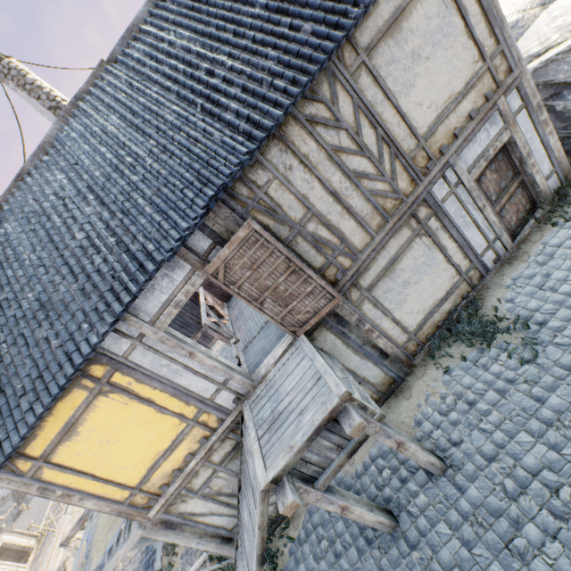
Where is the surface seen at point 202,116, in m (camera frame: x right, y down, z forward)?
(-1.28, -2.60, 4.39)

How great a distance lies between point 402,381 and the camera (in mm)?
6773

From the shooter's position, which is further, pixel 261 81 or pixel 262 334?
pixel 262 334

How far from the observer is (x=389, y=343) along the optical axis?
6.41 metres

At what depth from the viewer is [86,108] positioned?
18.6 ft

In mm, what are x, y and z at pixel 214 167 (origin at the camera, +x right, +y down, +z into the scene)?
(-986, -1644, 3971)

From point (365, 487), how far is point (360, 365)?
2.51 metres

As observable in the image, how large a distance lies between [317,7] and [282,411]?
20.0 feet

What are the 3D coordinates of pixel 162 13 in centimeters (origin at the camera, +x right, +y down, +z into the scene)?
(-236, -523, 550)

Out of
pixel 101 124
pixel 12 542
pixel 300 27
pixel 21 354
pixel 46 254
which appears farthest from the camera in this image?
pixel 12 542

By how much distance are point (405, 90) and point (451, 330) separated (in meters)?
5.06

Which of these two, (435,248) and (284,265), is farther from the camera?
(435,248)

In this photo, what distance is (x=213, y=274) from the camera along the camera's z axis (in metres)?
4.67

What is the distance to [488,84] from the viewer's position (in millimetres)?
5277

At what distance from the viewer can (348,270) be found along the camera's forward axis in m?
5.53

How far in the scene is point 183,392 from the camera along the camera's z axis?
17.3ft

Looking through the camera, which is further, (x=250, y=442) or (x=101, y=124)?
(x=101, y=124)

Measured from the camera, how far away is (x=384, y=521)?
5035mm

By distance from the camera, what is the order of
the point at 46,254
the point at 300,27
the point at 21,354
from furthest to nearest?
1. the point at 46,254
2. the point at 21,354
3. the point at 300,27

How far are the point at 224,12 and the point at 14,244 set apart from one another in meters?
5.64

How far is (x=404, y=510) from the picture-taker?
5.26 m

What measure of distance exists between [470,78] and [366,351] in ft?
18.0

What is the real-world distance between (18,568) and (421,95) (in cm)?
3263
